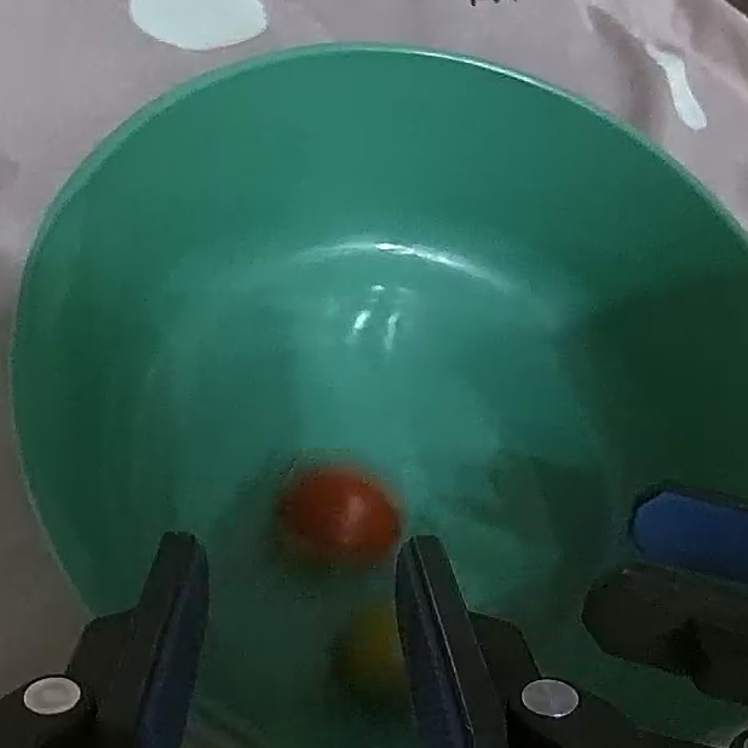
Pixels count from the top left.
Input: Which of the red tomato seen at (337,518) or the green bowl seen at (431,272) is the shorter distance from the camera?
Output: The red tomato.
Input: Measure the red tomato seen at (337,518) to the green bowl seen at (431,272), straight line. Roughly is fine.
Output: 112 millimeters.
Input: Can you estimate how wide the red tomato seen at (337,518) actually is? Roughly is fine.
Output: 32 millimeters.
